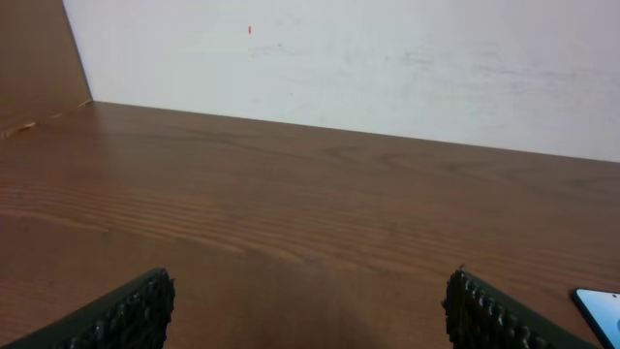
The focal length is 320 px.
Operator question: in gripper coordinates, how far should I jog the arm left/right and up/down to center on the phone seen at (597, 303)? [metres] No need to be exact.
Aligning the claw with the phone seen at (597, 303) in the end effector's frame takes 0.27 metres to the right and 0.16 metres down.
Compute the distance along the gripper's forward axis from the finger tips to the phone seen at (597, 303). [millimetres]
Along the gripper's pointing direction, the phone seen at (597, 303) lies ahead of the fingertips by 139 millimetres.
